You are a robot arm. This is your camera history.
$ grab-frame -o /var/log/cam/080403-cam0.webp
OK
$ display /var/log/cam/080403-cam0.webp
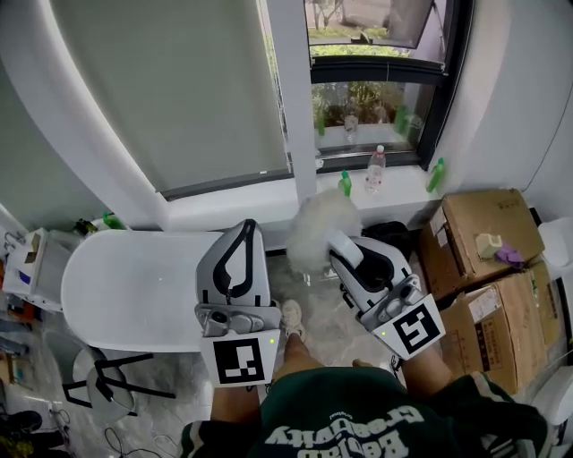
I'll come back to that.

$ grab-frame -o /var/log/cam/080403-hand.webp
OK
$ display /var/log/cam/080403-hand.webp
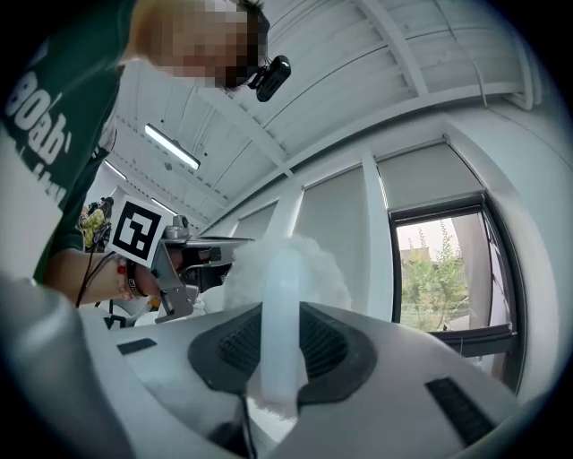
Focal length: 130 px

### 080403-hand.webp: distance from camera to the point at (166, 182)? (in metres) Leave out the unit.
2.82

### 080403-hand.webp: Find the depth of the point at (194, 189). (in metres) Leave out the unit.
2.81

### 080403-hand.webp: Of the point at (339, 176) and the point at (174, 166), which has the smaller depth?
point at (339, 176)

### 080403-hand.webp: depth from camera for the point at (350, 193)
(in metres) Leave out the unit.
1.07

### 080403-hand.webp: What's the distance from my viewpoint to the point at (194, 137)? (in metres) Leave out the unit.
1.60

